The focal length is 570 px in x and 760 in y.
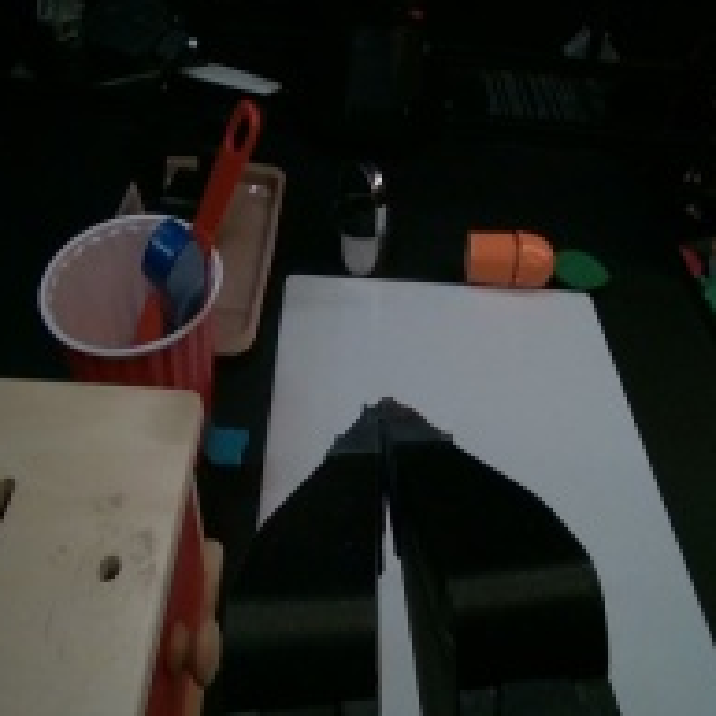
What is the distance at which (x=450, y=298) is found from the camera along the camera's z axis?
50.1 centimetres

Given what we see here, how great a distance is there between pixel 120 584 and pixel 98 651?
0.021 meters

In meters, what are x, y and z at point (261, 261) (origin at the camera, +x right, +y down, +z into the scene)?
(-0.089, -0.067, 0.532)

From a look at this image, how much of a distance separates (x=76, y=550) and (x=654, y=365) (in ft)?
1.385

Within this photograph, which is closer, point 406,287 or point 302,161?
point 406,287

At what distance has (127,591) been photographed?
0.230 metres

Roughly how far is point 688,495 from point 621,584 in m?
0.083

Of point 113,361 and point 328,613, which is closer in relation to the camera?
point 328,613

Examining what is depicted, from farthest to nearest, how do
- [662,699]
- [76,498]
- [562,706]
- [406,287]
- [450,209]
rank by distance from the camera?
[450,209] > [406,287] > [662,699] > [76,498] > [562,706]

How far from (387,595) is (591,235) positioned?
375 millimetres

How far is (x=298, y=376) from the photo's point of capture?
0.444 meters

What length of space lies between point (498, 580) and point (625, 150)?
0.721 m

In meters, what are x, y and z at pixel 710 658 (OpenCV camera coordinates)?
(0.197, 0.126, 0.315)

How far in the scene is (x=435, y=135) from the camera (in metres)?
0.691

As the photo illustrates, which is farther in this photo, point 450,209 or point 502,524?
point 450,209

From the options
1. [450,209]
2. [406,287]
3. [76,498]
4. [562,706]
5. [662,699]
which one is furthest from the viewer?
[450,209]

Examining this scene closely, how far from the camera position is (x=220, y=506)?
0.372 m

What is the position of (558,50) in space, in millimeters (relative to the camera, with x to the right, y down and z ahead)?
(292, -336, 814)

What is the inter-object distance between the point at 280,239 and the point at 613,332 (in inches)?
12.22

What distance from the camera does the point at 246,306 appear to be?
49.2 cm

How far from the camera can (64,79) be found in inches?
29.77

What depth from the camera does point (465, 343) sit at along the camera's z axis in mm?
468

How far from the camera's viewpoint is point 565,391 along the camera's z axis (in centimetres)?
43.7
